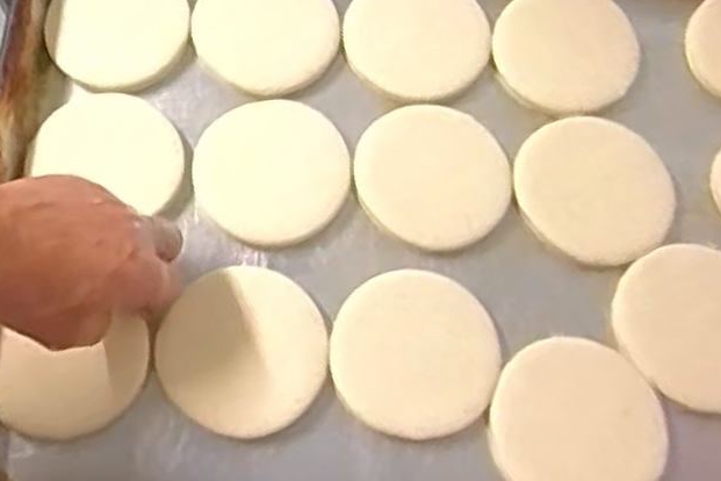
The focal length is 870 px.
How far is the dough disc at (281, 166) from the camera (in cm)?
58.7
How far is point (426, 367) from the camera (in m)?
0.534
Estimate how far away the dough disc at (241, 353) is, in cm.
53.4
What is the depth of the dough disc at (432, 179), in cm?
59.1
